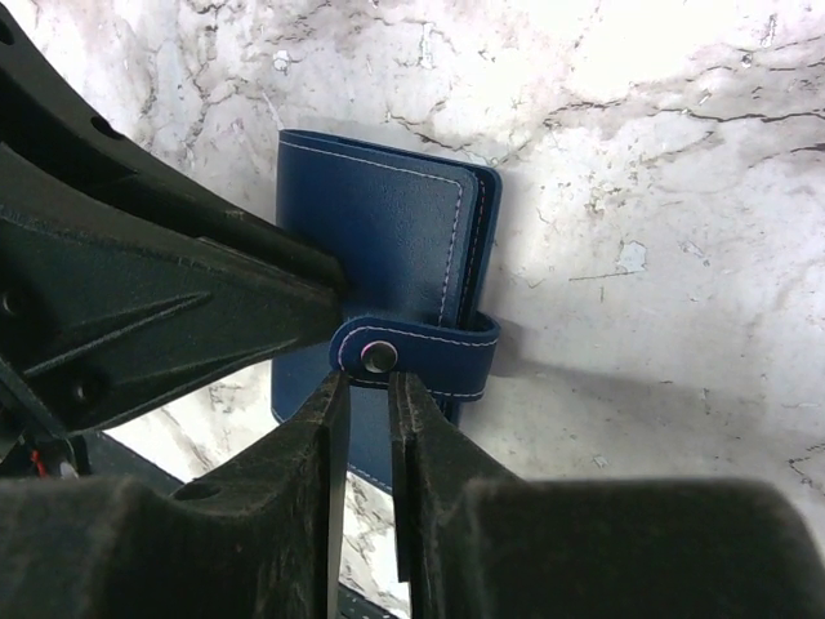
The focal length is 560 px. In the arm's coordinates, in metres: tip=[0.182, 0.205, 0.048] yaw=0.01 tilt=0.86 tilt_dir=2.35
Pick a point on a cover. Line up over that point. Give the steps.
Cover: at (427, 348)
Where the gripper would land: (379, 378)
Offset right in the picture ≈ 0.010 m
Offset up in the picture ≈ 0.009 m
Picture right, in the arm's axes = (cos(yaw), sin(yaw)) = (cos(0.01), sin(0.01)) = (1.000, 0.010)
Picture up, in the arm's axes = (-sin(yaw), cos(yaw)) = (-0.010, 1.000)
Move = offset right · picture right + offset up · picture up = 0.010 · (1.000, 0.010) + 0.009 · (-0.010, 1.000) = (0.010, 0.009) m
Goal = tip + move = (0.182, 0.205) + (0.010, 0.009) = (0.192, 0.214) m
Length of the move = √(0.010² + 0.009²) = 0.013 m
Already lined up (within 0.02 m)? 0.013 < 0.02, so yes
